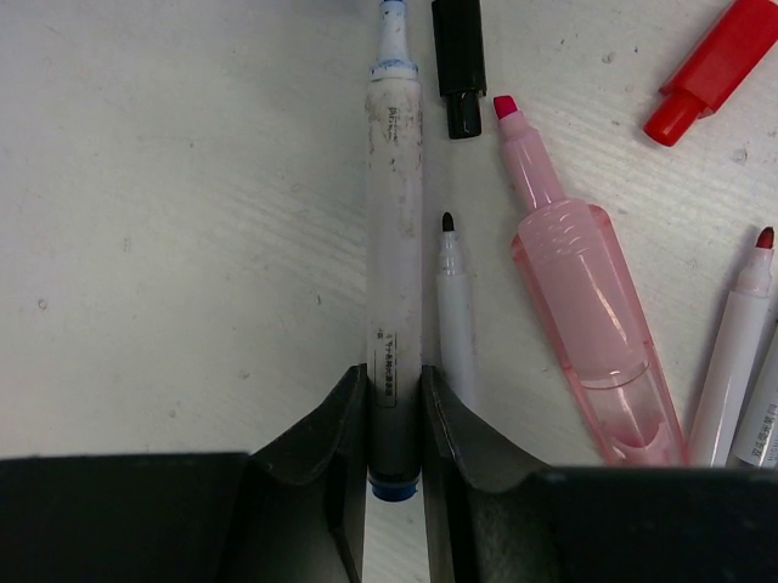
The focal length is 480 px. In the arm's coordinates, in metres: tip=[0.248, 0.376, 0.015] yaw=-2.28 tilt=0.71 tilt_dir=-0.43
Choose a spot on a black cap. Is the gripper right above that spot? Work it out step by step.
Black cap: at (466, 118)
Where the gripper would land: (394, 356)
Offset right in the image ≈ 0.022 m
Offset up in the image ≈ 0.069 m
Image right, in the arm's axes = (cos(yaw), sin(yaw)) = (cos(-2.28), sin(-2.28)) = (-0.651, -0.759)
Image up, in the arm's axes = (-sin(yaw), cos(yaw)) = (0.759, -0.651)
Move = offset right × image right + offset up × image up = 0.022 × (-0.651, -0.759) + 0.069 × (0.759, -0.651) = (0.038, -0.062) m
Goal = tip + move = (0.248, 0.376) + (0.038, -0.062) = (0.286, 0.314) m
Length of the move = √(0.038² + (-0.062)²) = 0.073 m
Lined up (within 0.02 m)? 0.073 ≥ 0.02, so no
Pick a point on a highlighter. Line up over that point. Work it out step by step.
Highlighter: at (565, 249)
Where the gripper would land: (394, 356)
Offset right in the image ≈ 0.048 m
Offset up in the image ≈ 0.035 m
Image right, in the arm's axes = (cos(yaw), sin(yaw)) = (cos(-2.28), sin(-2.28)) = (-0.651, -0.759)
Image up, in the arm's axes = (-sin(yaw), cos(yaw)) = (0.759, -0.651)
Move = offset right × image right + offset up × image up = 0.048 × (-0.651, -0.759) + 0.035 × (0.759, -0.651) = (-0.005, -0.059) m
Goal = tip + move = (0.248, 0.376) + (-0.005, -0.059) = (0.243, 0.317) m
Length of the move = √((-0.005)² + (-0.059)²) = 0.059 m
Lined up to begin with (within 0.02 m)? 0.059 ≥ 0.02, so no
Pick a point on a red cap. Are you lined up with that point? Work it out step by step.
Red cap: at (744, 35)
Where the gripper would land: (394, 356)
Offset right in the image ≈ 0.084 m
Offset up in the image ≈ 0.084 m
Image right, in the arm's axes = (cos(yaw), sin(yaw)) = (cos(-2.28), sin(-2.28)) = (-0.651, -0.759)
Image up, in the arm's axes = (-sin(yaw), cos(yaw)) = (0.759, -0.651)
Move = offset right × image right + offset up × image up = 0.084 × (-0.651, -0.759) + 0.084 × (0.759, -0.651) = (0.009, -0.118) m
Goal = tip + move = (0.248, 0.376) + (0.009, -0.118) = (0.257, 0.258) m
Length of the move = √(0.009² + (-0.118)²) = 0.118 m
Lined up (within 0.02 m)? 0.118 ≥ 0.02, so no
